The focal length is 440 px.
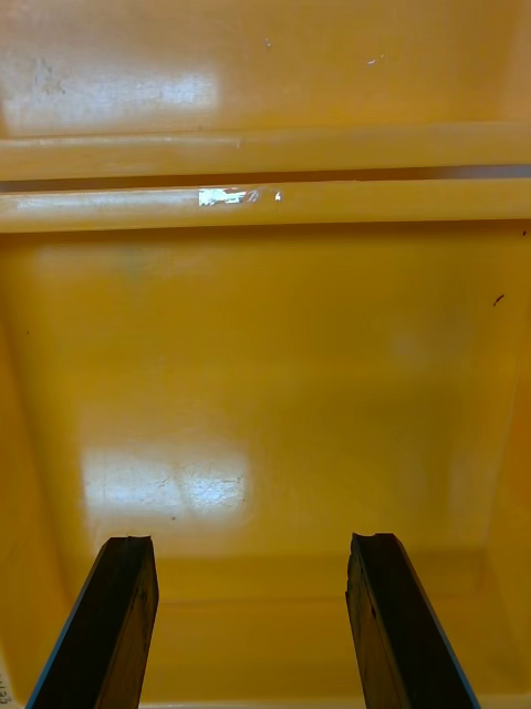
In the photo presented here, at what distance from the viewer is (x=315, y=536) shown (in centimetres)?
29.5

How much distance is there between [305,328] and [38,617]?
25.3cm

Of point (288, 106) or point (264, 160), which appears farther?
point (288, 106)

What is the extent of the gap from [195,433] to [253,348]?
6.7 centimetres

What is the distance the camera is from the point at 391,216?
0.17m

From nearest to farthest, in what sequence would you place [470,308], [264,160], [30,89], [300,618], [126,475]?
1. [264,160]
2. [30,89]
3. [470,308]
4. [126,475]
5. [300,618]

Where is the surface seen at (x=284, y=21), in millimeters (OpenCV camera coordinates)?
(14, -149, 199)

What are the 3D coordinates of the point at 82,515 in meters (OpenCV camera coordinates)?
(-0.115, 0.115, 0.289)

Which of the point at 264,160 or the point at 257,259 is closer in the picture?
the point at 264,160

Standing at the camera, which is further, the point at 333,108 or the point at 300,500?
the point at 300,500

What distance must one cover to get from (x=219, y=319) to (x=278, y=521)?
0.474 ft

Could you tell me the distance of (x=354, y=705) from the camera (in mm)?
262

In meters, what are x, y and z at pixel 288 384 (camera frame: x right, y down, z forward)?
(0.020, 0.024, 0.258)

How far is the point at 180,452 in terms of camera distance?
27.3cm

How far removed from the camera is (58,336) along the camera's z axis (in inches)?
9.77

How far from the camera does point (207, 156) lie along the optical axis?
16.0cm

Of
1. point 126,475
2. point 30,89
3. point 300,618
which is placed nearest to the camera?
point 30,89

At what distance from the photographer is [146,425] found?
0.876ft

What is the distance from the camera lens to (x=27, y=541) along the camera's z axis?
269 mm

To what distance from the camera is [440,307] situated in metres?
0.24

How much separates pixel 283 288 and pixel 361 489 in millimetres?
142

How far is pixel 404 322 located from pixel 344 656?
22.2cm

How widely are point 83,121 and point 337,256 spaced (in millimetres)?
145
